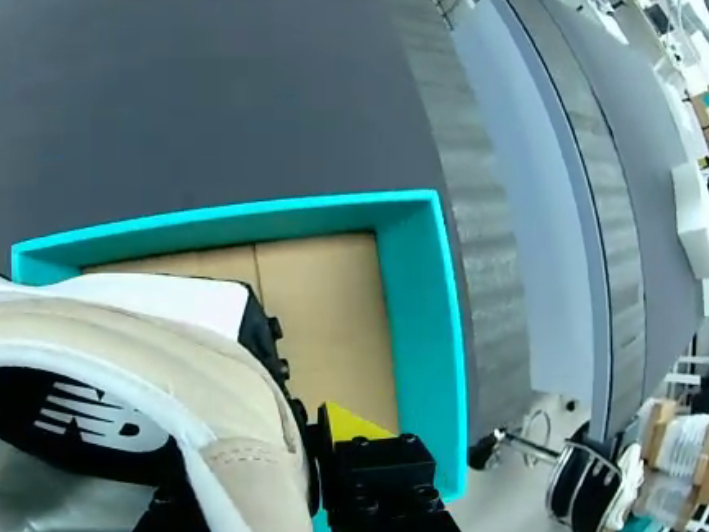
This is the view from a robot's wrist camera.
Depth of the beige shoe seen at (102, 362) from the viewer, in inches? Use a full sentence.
The distance from the camera to the beige shoe seen at (102, 362) is 2.3 inches.
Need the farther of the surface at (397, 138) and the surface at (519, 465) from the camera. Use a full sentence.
Between the surface at (519, 465) and the surface at (397, 138), the one that lies farther from the camera is the surface at (519, 465).
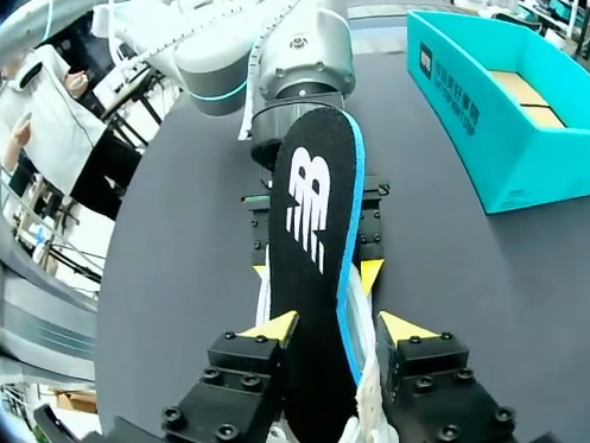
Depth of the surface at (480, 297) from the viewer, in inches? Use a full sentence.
The distance from the camera to the surface at (480, 297) is 7.6 inches.
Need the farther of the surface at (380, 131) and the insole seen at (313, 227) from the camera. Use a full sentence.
Between the insole seen at (313, 227) and the surface at (380, 131), the one that lies farther from the camera is the surface at (380, 131).
